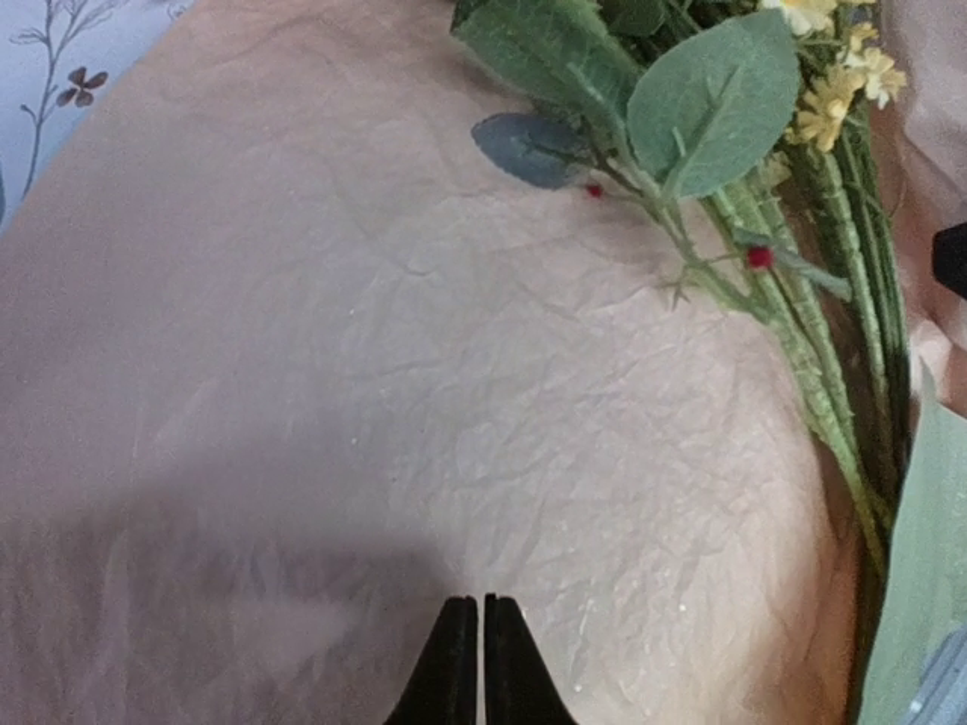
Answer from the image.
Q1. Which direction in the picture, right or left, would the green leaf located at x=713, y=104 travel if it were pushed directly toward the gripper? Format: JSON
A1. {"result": "left"}

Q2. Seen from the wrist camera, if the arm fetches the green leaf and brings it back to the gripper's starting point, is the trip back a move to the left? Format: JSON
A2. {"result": "yes"}

